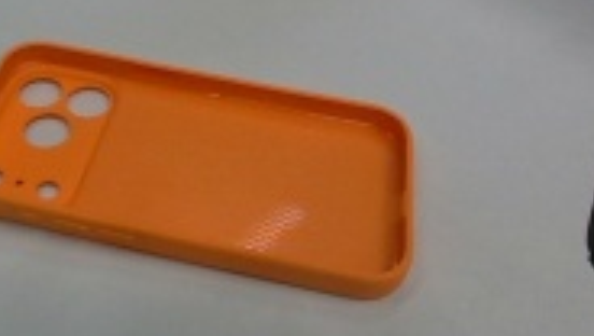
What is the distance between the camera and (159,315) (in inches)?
8.16

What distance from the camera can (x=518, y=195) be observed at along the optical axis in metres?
0.26

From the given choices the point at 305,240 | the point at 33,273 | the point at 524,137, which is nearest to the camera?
the point at 33,273

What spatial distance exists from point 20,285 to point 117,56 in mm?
96

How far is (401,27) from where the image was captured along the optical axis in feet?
1.02

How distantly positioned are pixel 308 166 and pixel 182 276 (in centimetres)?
6.1

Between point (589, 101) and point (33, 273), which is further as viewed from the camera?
point (589, 101)

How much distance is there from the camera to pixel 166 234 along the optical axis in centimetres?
21.3

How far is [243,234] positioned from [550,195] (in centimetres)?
10.8

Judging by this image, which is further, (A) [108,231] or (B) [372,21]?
(B) [372,21]

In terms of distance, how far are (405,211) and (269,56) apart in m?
0.09

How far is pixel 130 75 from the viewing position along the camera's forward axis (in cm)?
26.3

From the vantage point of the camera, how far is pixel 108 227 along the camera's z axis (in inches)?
8.37

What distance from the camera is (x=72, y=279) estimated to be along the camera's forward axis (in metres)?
0.21

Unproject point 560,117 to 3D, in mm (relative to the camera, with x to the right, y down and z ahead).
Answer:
(99, -20, 285)

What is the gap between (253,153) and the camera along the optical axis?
0.821ft

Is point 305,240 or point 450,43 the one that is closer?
point 305,240

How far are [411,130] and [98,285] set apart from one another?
121 millimetres

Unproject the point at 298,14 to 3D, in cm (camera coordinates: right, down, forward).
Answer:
(0.0, -6.8, 30.8)

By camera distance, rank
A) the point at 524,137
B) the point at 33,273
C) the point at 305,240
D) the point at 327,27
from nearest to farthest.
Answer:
the point at 33,273 → the point at 305,240 → the point at 524,137 → the point at 327,27

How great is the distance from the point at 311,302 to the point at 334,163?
54 mm

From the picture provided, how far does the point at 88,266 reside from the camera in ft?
0.70

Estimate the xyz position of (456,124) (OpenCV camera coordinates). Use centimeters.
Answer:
(5.9, -1.7, 27.6)
